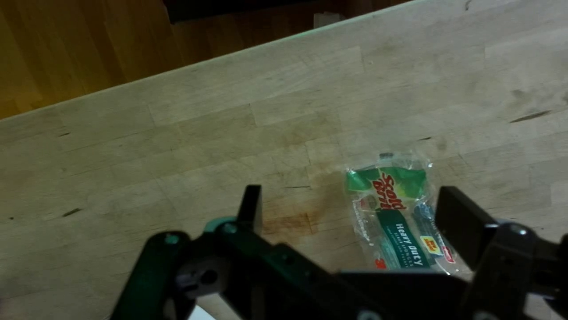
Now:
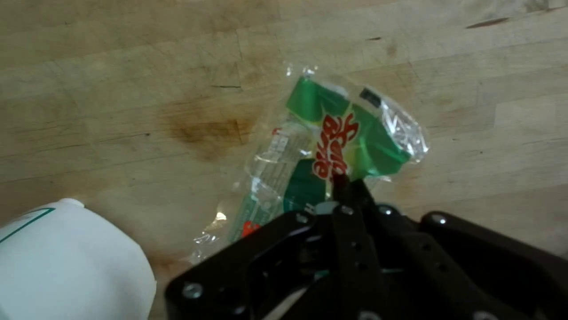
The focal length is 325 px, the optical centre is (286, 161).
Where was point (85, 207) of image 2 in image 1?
hidden
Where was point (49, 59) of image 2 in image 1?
[157, 176]
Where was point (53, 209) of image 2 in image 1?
hidden
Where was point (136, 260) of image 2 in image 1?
out of view
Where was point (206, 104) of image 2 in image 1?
[280, 202]
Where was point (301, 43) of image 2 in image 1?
[360, 147]
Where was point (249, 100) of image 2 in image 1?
[317, 196]
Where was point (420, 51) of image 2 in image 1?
[468, 145]
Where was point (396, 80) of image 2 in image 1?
[449, 170]
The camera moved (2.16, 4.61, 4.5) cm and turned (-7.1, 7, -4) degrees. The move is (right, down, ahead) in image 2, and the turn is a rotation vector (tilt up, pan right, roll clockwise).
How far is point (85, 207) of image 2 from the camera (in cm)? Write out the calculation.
In image 1: hidden, so can't triangulate
Depth ≈ 30.9 cm
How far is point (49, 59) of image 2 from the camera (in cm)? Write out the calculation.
In image 1: (157, 176)
Lens distortion: small
Without the rotation = (157, 176) rotated by (7.1, -7, 4) degrees = (108, 124)
Shift in y = 124 − 59 = 65 px
Pixels from centre = 124 − 161 = -37 px
Depth = (focal length × move down − pixels from centre × move ahead) / shift = (325 × 4.61 − (-37) × 4.5) / 65 = (1498.25 − (-166.5)) / 65 = 1664.75 / 65 = 25.6 cm
